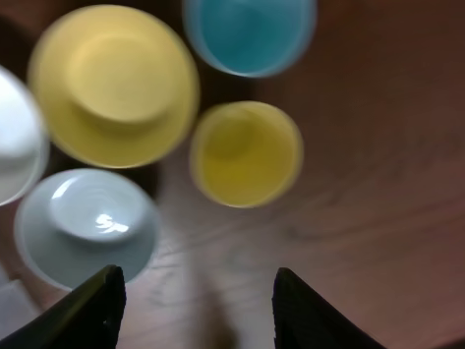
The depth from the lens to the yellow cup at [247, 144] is 30.8cm.
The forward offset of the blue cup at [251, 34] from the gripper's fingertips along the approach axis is 21.8cm.
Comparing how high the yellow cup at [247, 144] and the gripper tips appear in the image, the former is higher.
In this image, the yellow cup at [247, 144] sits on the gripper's right.
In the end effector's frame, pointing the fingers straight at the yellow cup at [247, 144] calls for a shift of 4.9cm to the right and 2.9cm down.
